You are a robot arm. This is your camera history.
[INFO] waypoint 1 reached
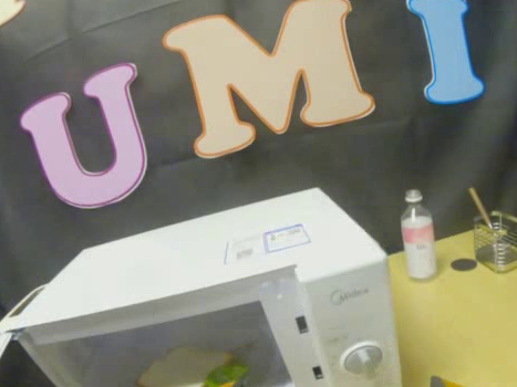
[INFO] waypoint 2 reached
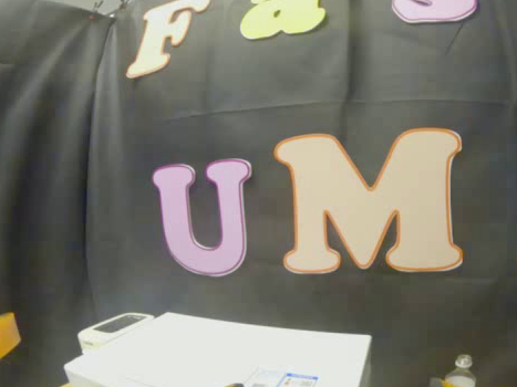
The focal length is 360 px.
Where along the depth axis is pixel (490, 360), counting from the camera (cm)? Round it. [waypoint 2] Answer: It's about 54 cm away.
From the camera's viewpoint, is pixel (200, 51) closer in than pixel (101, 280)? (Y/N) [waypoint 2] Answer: Y
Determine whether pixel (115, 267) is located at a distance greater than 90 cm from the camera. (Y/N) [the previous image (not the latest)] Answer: N
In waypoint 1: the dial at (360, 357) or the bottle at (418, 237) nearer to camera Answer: The nearer one is the dial.
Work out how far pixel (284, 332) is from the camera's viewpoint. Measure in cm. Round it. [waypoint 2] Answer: Depth: 56 cm.
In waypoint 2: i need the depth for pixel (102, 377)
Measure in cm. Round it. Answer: It's about 42 cm away.
